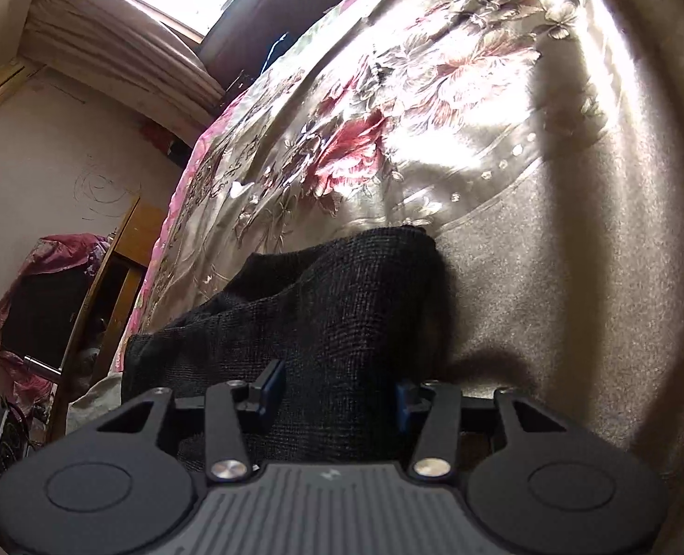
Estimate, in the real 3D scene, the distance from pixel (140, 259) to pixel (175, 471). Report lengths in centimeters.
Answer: Around 156.1 cm.
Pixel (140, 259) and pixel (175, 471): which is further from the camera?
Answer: Pixel (140, 259).
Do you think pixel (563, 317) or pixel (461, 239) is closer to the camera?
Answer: Pixel (563, 317).
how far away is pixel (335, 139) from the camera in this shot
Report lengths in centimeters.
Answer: Around 29.7 cm.
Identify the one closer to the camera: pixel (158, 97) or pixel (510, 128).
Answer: Pixel (510, 128).
